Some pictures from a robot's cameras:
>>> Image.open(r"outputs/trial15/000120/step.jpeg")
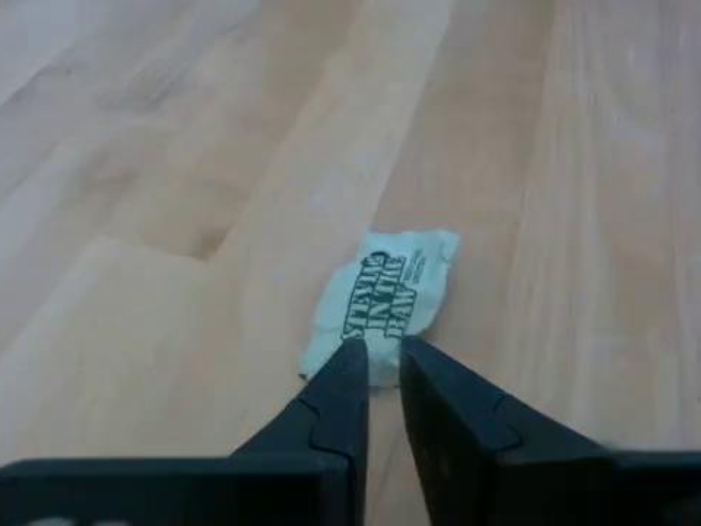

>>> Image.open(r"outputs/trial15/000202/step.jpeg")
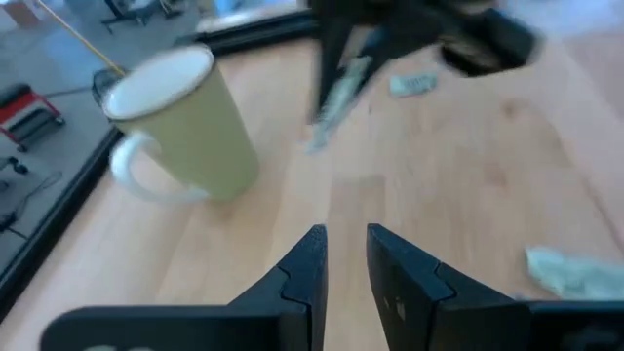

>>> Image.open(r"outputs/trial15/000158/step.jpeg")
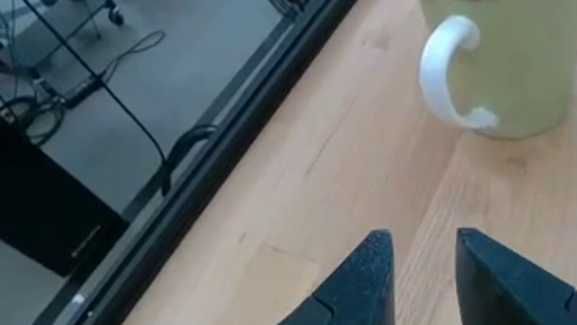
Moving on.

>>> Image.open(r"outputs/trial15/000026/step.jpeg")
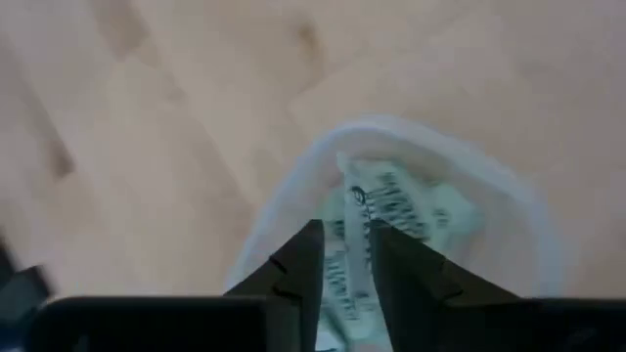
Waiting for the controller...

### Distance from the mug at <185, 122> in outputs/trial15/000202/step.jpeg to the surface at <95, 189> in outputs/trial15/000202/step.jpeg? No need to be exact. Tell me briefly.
approx 23cm

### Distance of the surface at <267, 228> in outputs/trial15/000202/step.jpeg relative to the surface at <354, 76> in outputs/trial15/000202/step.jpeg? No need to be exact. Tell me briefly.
Estimated: 16cm.

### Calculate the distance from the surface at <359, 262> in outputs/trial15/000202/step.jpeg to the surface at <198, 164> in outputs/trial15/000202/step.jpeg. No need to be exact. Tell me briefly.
~15cm

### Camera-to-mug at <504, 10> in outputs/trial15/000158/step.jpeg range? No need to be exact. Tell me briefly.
Depth: 23cm.

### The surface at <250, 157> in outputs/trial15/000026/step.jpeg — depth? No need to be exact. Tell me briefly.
The surface at <250, 157> in outputs/trial15/000026/step.jpeg sits about 17cm away.

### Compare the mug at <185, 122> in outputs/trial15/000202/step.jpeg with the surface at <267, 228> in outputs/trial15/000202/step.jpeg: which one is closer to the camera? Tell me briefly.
That's the mug at <185, 122> in outputs/trial15/000202/step.jpeg.

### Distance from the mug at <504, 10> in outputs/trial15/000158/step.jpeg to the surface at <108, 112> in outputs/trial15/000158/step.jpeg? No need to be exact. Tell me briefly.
Just about 217cm.

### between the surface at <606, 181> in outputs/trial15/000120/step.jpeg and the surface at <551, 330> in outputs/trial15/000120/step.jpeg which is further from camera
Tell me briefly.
Probably the surface at <606, 181> in outputs/trial15/000120/step.jpeg.

